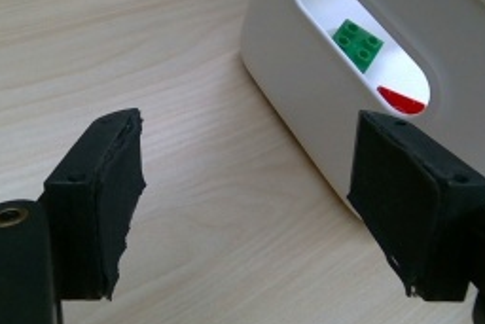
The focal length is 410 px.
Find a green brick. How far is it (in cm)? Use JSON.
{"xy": [360, 44], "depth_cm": 28.5}
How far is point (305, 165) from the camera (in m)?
0.25
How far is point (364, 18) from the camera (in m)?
0.33
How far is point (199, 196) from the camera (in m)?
0.23
